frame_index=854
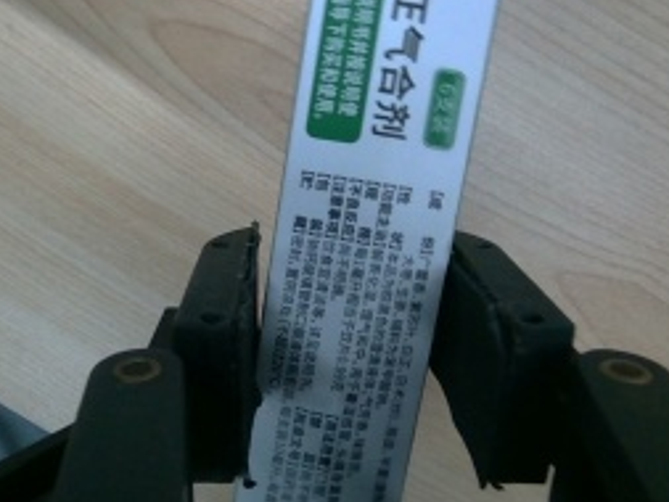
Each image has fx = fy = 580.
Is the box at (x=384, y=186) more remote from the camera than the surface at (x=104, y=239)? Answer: No.
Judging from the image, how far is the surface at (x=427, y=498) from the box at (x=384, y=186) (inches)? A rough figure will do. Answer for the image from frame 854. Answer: 6 inches.
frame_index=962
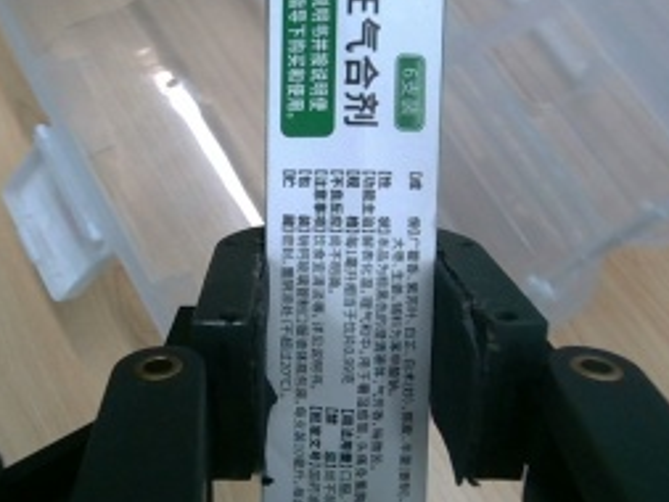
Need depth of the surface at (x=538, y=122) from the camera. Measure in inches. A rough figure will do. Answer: 16 inches.
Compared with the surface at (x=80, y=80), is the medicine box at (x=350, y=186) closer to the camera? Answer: Yes.
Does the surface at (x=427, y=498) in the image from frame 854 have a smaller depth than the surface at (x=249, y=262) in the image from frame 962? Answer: No.
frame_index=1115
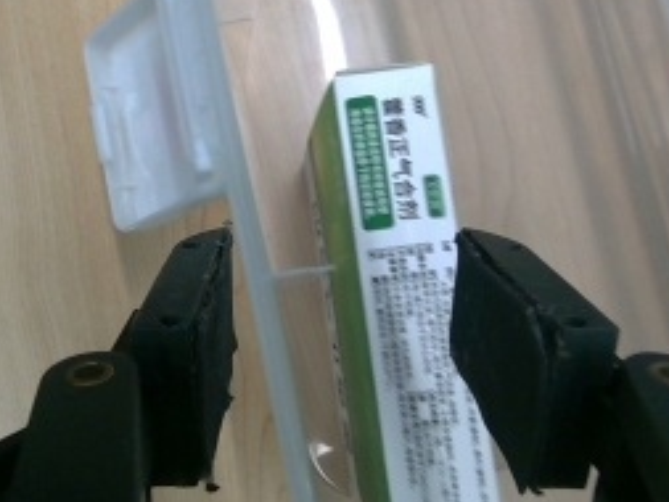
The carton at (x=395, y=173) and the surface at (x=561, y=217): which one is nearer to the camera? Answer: The carton at (x=395, y=173).
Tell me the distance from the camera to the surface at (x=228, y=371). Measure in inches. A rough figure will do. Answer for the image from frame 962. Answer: 3 inches.
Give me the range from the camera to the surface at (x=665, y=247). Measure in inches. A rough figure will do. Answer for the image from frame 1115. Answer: 10 inches.
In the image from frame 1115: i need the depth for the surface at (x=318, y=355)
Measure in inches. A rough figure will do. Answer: 9 inches.
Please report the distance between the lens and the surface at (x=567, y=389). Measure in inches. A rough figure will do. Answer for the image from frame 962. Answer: 3 inches.
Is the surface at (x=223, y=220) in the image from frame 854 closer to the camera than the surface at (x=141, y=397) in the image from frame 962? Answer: No.
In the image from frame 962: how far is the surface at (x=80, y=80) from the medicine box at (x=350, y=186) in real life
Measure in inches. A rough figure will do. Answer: 13 inches.
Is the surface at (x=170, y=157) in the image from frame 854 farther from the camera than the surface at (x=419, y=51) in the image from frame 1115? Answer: No.
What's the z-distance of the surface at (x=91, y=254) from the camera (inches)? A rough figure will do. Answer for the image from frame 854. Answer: 7 inches.
